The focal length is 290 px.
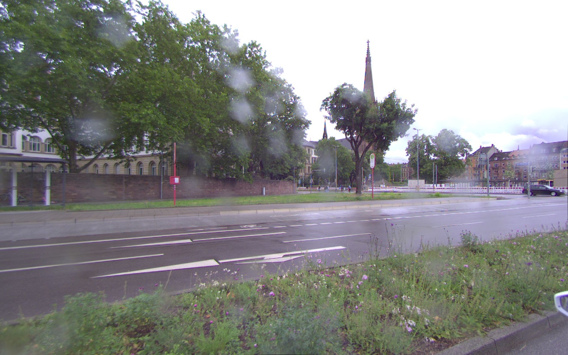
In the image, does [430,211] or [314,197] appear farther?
[314,197]

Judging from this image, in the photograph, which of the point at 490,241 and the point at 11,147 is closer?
the point at 490,241

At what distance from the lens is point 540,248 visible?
18.5 feet

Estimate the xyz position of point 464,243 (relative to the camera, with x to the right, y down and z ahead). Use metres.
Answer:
(3.55, 1.22, 5.81)

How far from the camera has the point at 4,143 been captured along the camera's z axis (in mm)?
44198

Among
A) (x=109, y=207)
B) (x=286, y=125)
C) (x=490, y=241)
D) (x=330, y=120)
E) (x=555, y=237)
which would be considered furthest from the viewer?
(x=286, y=125)

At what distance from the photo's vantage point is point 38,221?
37.9 feet

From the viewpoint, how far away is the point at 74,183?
23.3 metres

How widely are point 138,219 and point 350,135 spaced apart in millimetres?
20699

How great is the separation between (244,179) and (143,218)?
2367 cm

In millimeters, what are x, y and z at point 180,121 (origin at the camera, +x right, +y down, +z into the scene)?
(-9303, -4885, 25547)

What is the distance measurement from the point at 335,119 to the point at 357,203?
12.2m

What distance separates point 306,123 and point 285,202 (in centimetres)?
2387

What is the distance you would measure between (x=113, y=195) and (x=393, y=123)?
2614 centimetres

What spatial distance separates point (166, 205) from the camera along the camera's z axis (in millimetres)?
16414

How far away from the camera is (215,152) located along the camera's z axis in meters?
44.1

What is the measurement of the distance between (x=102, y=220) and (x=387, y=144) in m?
25.5

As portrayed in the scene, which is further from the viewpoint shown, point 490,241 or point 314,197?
point 314,197

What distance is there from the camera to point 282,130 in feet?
126

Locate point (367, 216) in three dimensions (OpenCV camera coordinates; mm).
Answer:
(3802, 1658, 13674)

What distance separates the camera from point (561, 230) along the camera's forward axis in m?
7.49

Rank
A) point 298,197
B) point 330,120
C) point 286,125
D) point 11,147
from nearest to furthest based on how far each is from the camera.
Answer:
point 298,197 < point 330,120 < point 286,125 < point 11,147

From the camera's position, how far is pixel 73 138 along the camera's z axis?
24208 millimetres
